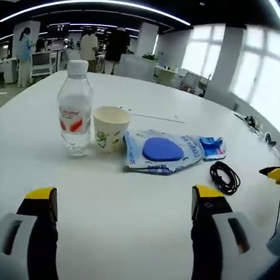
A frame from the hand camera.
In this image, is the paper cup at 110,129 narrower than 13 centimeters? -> yes
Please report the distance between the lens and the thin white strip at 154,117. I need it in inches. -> approx. 17.8 inches
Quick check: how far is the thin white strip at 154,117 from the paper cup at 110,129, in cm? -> approx. 26.3 centimeters
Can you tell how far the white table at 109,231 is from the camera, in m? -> approx. 0.143 meters
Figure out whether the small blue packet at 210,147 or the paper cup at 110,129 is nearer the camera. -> the paper cup
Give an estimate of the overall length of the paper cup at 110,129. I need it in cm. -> approx. 9.5 centimeters
